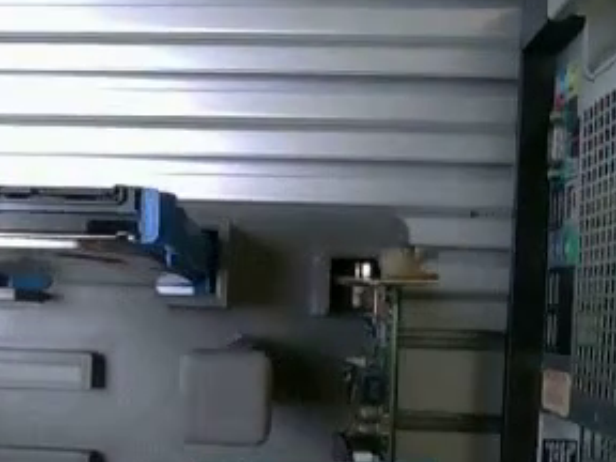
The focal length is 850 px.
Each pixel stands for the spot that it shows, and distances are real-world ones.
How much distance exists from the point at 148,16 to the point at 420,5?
12.7 centimetres

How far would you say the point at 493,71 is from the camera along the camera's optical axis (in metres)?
0.407

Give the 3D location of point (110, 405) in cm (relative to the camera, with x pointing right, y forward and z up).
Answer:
(-9.3, 38.4, -8.2)

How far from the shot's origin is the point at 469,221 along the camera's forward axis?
0.402m

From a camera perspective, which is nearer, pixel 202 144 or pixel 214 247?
pixel 214 247

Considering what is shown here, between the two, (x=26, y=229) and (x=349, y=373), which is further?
(x=349, y=373)

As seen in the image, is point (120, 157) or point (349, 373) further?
point (120, 157)

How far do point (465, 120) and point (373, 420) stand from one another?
15.6 cm

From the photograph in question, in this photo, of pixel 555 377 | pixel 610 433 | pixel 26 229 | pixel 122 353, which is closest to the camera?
pixel 26 229

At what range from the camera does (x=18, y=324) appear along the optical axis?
38.8 centimetres

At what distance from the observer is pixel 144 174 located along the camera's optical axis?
0.403 meters

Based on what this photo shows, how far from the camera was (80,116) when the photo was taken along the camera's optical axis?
40.6cm

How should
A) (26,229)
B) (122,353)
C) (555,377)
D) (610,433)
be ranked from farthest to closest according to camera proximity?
1. (122,353)
2. (555,377)
3. (610,433)
4. (26,229)

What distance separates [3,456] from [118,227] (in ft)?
0.610

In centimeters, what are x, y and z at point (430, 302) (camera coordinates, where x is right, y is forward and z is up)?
(5.7, 39.9, -3.4)

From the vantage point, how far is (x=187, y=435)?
0.250m

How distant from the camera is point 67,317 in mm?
389

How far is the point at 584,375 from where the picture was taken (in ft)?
1.049

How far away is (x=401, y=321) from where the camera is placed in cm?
40.0

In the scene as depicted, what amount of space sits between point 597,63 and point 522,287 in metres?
0.100

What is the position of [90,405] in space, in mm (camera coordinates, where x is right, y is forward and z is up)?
(-102, 384, -82)

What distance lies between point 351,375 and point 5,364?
0.160 m

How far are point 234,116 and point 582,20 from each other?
0.509 ft
